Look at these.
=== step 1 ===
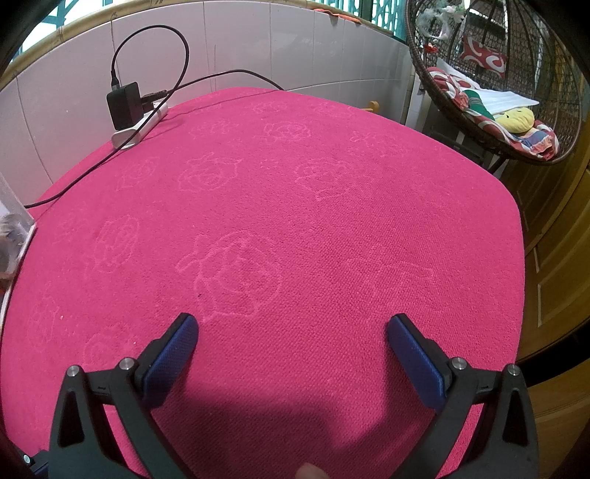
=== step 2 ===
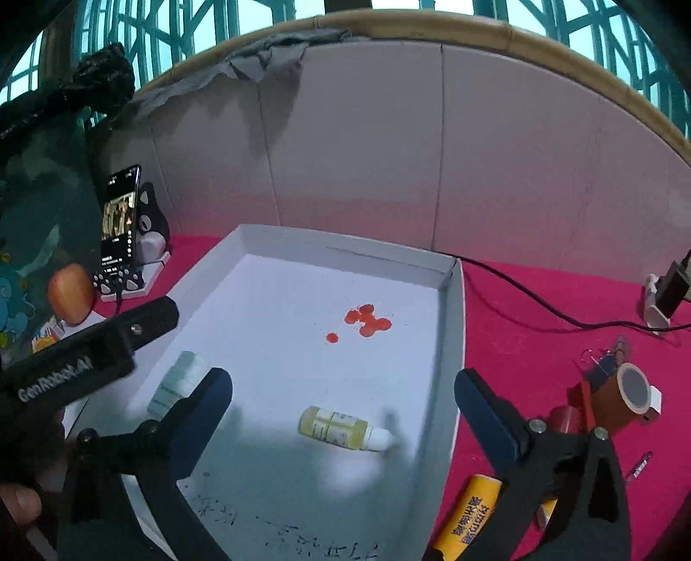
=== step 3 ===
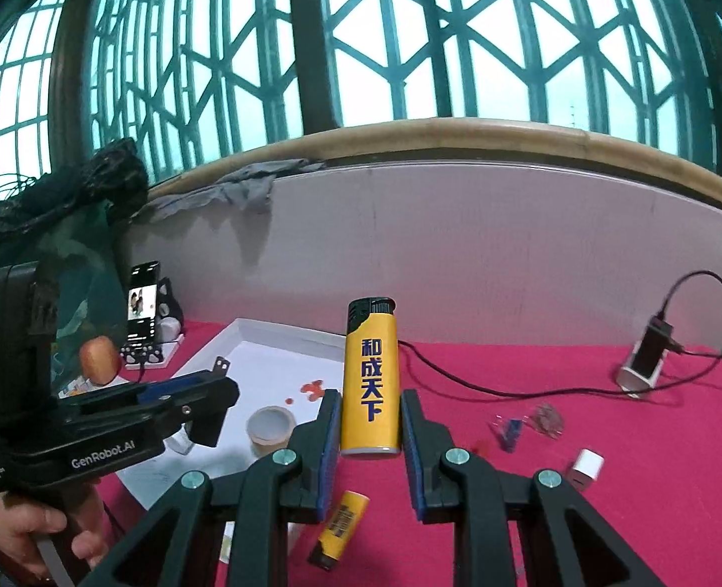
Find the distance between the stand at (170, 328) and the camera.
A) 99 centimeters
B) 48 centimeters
B)
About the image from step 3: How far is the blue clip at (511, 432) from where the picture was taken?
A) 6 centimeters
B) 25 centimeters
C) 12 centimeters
B)
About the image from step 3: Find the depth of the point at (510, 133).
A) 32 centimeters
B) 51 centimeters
A)
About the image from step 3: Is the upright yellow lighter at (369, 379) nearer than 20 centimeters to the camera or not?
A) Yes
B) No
A)
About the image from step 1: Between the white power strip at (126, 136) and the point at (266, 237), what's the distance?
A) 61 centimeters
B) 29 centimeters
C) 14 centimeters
B)
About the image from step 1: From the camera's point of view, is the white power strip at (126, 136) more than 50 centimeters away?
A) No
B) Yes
A)
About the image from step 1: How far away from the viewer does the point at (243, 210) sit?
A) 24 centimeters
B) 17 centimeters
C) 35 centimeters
B)
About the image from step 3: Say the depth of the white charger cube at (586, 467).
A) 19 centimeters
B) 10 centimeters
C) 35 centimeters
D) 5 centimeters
A)
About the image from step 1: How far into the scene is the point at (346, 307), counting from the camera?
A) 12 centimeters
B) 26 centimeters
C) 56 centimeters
A)
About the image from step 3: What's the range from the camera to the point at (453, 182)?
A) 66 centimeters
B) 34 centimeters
B)
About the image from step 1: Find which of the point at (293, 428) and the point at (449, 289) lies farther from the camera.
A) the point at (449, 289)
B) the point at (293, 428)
A)
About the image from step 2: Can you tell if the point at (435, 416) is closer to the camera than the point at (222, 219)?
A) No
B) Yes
B)
